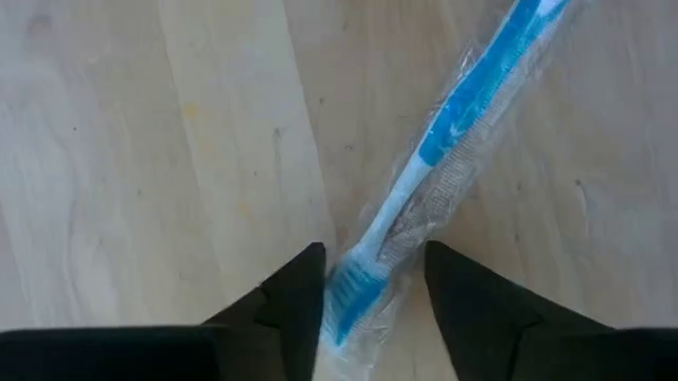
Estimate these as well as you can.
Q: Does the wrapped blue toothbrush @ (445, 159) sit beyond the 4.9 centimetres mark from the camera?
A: Yes
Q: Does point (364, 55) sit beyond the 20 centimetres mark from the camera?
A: No
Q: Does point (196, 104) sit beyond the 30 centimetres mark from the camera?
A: No
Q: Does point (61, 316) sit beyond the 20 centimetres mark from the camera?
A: No
